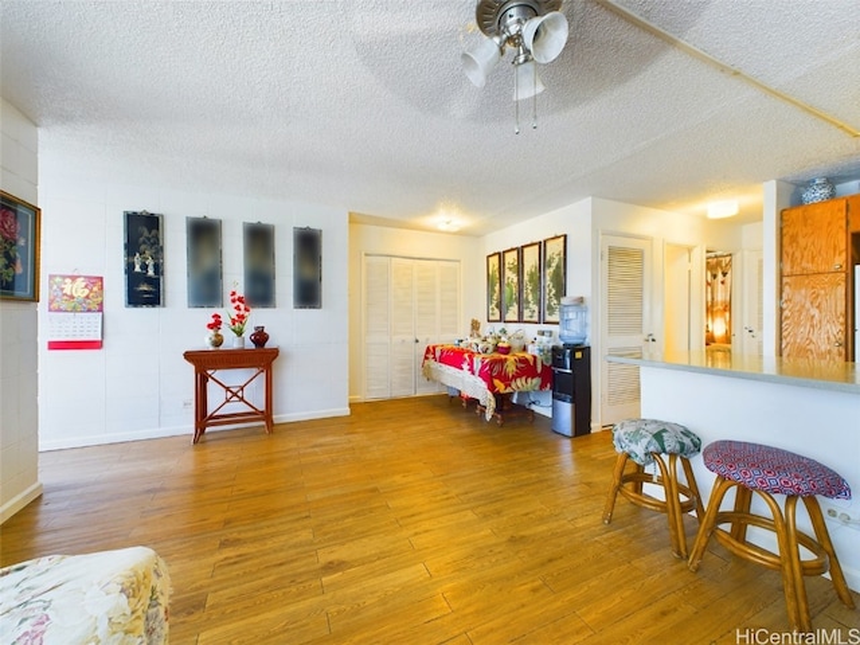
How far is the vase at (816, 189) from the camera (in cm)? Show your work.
Edge pixels: (801, 192), (835, 192)
Real size ≈ 31.5 cm
Apparent size = 835 − 801 = 34 px
Focal length ≈ 340 px
Depth = focal length × real size ÷ apparent size = 340 × 31.5 ÷ 34 = 315.0 cm
